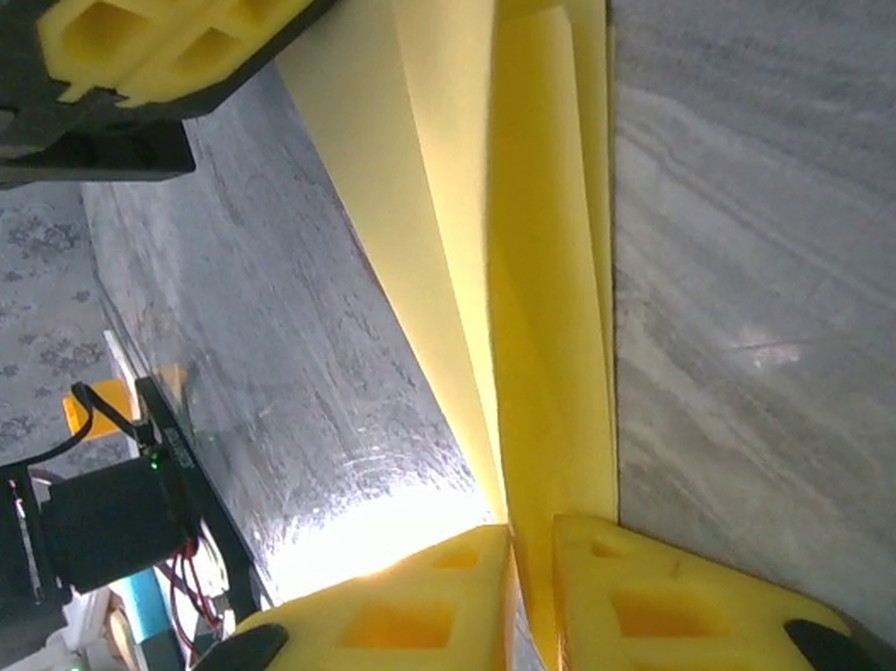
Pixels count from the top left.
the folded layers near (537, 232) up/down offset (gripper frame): Up: 43 mm.
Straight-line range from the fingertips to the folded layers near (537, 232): 45 mm.
